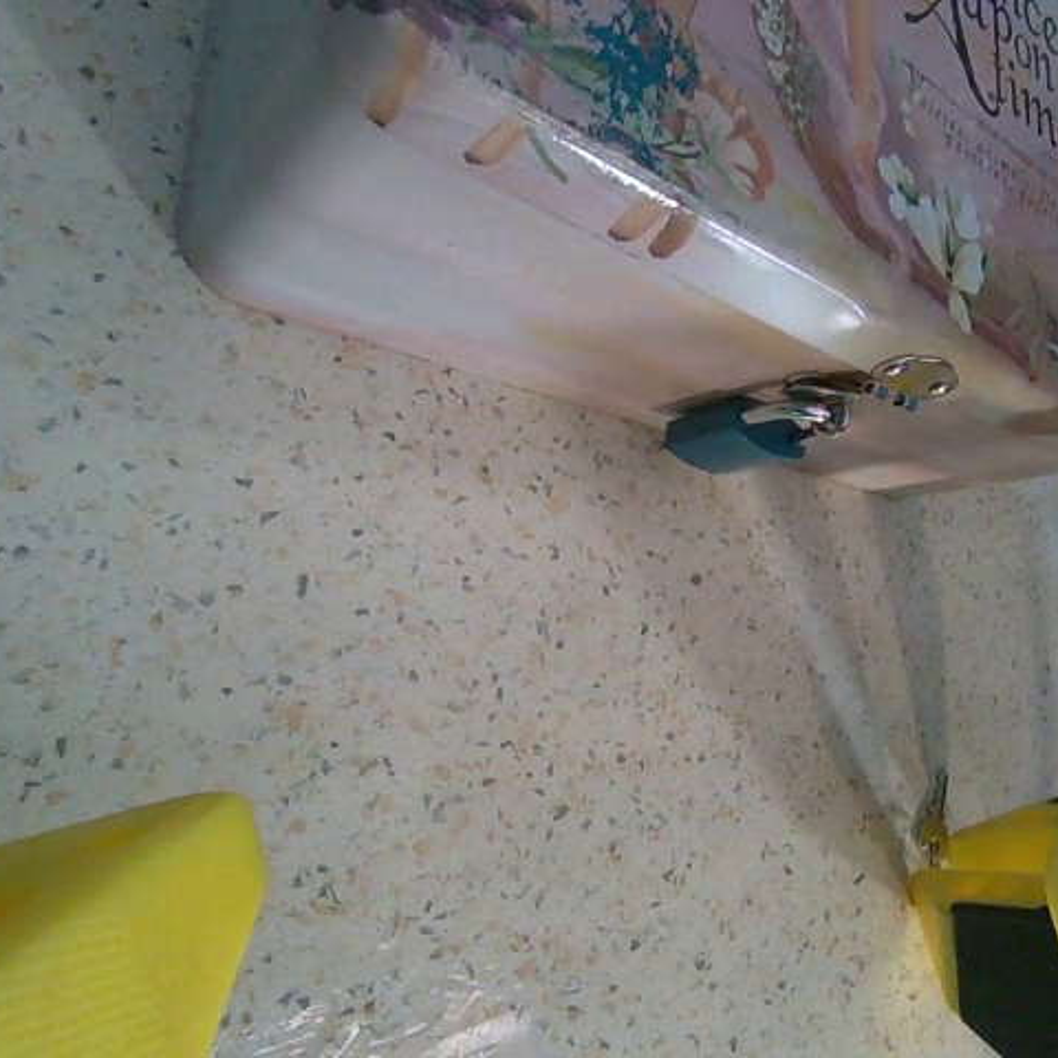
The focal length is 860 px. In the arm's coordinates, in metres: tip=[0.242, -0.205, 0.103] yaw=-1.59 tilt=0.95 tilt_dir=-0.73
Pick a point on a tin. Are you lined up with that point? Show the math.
Tin: pixel (488, 243)
Spot straight below the gripper: (322, 776)
Error right in the image ≈ -0.006 m, after correcting for the viewing angle (in raw pixels, the point is right of the landing spot)
Error up in the image ≈ 0.082 m
Image right, in the arm's axes = (cos(yaw), sin(yaw)) = (cos(-1.59), sin(-1.59)) = (-0.019, -1.000)
Image up, in the arm's axes = (-sin(yaw), cos(yaw)) = (1.000, -0.019)
Move = error right × image right + error up × image up = -0.006 × (-0.019, -1.000) + 0.082 × (1.000, -0.019) = (0.082, 0.004) m
Goal = tip + move = (0.242, -0.205) + (0.082, 0.004) = (0.324, -0.201) m
Length of the move = √(0.082² + 0.004²) = 0.082 m
Lined up (within 0.02 m)? 0.082 ≥ 0.02, so no
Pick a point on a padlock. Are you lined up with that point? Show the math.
Padlock: pixel (735, 433)
Spot straight below the gripper: (322, 776)
Error right in the image ≈ 0.069 m
Error up in the image ≈ 0.071 m
Image right, in the arm's axes = (cos(yaw), sin(yaw)) = (cos(-1.59), sin(-1.59)) = (-0.019, -1.000)
Image up, in the arm's axes = (-sin(yaw), cos(yaw)) = (1.000, -0.019)
Move = error right × image right + error up × image up = 0.069 × (-0.019, -1.000) + 0.071 × (1.000, -0.019) = (0.070, -0.070) m
Goal = tip + move = (0.242, -0.205) + (0.070, -0.070) = (0.312, -0.275) m
Length of the move = √(0.070² + (-0.070)²) = 0.099 m
Lined up (within 0.02 m)? 0.099 ≥ 0.02, so no
